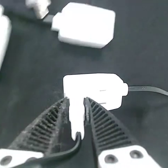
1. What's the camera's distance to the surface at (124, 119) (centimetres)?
19.1 centimetres
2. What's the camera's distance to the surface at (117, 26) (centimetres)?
18.1 centimetres
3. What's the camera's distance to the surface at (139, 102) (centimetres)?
19.6 centimetres
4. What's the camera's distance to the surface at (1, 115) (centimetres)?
15.1 centimetres
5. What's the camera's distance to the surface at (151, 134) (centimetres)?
19.9 centimetres
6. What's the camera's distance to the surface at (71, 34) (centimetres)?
16.1 centimetres
